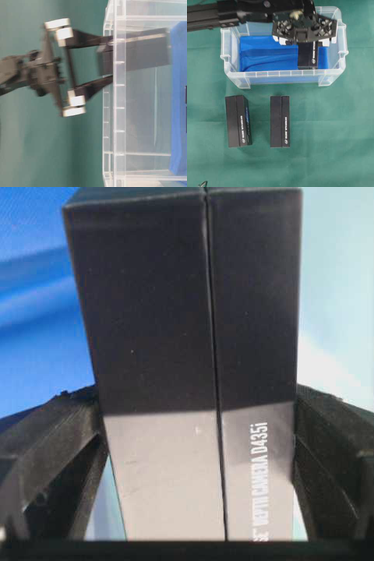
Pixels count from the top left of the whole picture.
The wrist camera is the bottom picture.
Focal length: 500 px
Does the spot at (x=284, y=419) sit beyond the 8 centimeters mark from the camera?
Answer:
Yep.
Which would the camera see as farther away: the spot at (x=348, y=487) or the spot at (x=149, y=481)?
Answer:
The spot at (x=149, y=481).
The spot at (x=32, y=434) and the spot at (x=90, y=434): which of them is farther from the lens?
Answer:
The spot at (x=90, y=434).
What depth does the camera see the spot at (x=49, y=290) at?
Answer:
25.5 centimeters.
Give me the range from the camera to the spot at (x=125, y=469).
Answer:
13.1 centimeters.
Roughly how far is the spot at (x=49, y=290) from the spot at (x=32, y=434) in the actual scene?
Answer:
16.2 centimeters.
what's the real distance the spot at (x=149, y=481) to the spot at (x=90, y=434)
Answer:
2.1 centimeters.
